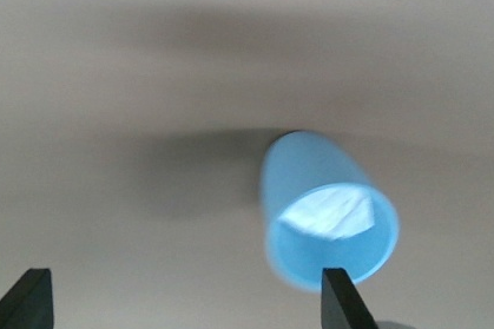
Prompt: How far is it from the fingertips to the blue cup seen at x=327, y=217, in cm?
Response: Roughly 18.8 centimetres.

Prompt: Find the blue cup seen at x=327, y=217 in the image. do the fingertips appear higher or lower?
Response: Lower.

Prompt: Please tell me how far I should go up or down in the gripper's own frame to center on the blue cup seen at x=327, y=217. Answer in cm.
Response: 3.3 centimetres down.

